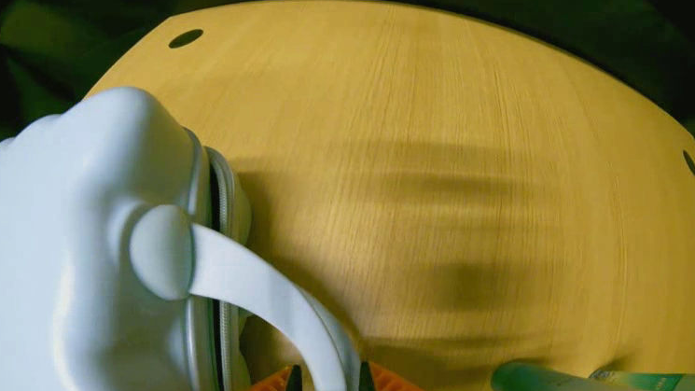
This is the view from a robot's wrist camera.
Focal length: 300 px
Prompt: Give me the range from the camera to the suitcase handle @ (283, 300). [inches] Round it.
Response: 4 in.

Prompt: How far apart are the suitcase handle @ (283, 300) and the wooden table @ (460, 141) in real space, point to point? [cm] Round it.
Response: 20 cm.

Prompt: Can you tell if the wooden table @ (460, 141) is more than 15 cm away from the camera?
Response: Yes.

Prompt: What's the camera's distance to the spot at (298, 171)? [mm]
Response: 226 mm.

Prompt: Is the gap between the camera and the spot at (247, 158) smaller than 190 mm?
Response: No.

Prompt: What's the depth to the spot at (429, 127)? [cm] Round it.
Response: 24 cm.

